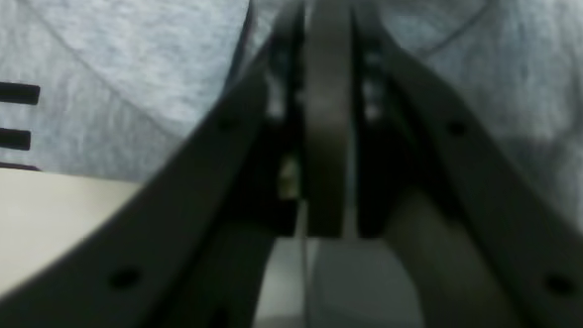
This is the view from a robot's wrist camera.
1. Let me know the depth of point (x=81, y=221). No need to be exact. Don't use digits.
seventeen centimetres
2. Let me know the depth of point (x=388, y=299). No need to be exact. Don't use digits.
fifteen centimetres
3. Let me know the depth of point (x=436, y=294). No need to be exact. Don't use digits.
eight centimetres
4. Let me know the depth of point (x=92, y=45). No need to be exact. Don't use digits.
fourteen centimetres
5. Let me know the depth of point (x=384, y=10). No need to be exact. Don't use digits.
twelve centimetres
